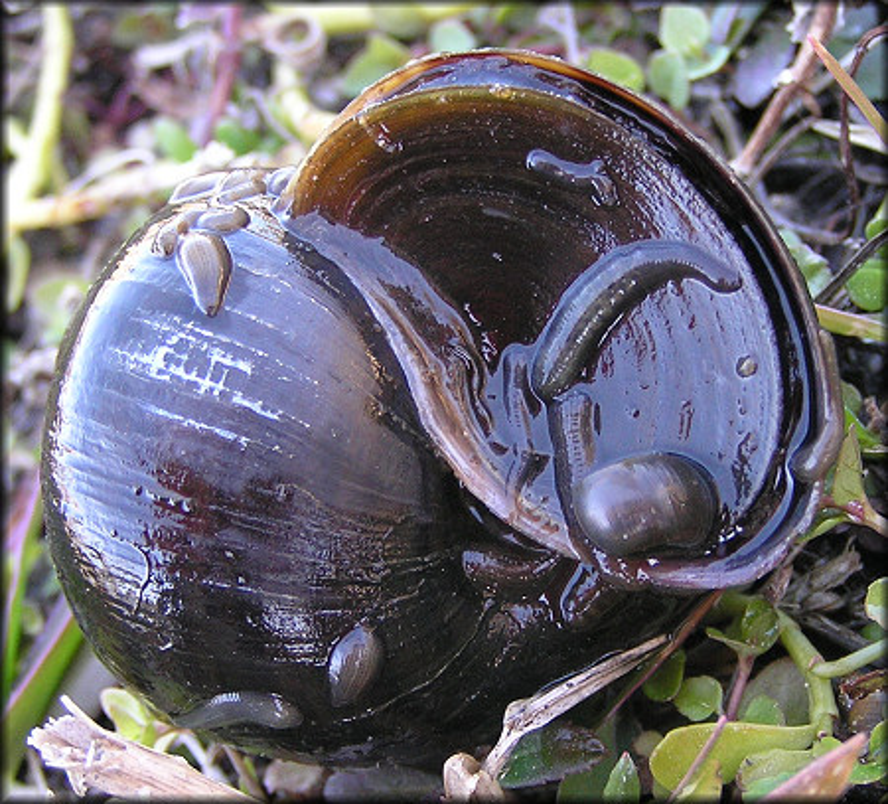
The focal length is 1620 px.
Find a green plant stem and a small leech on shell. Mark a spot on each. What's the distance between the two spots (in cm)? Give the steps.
Green plant stem: pixel (814, 682), depth ≈ 13.9 cm
Small leech on shell: pixel (612, 299), depth ≈ 13.4 cm
Gap across the image ≈ 3.7 cm
Depth gap = 13.9 − 13.4 = 0.5 cm
Total distance = √(gap across the image² + depth gap²) = √(3.7² + 0.5²) = 3.7 cm
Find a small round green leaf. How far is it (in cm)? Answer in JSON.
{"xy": [669, 78], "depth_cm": 17.6}
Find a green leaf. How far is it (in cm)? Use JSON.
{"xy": [723, 747], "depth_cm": 13.3}
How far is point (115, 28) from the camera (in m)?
0.229
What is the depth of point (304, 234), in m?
0.137
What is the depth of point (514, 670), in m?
0.139
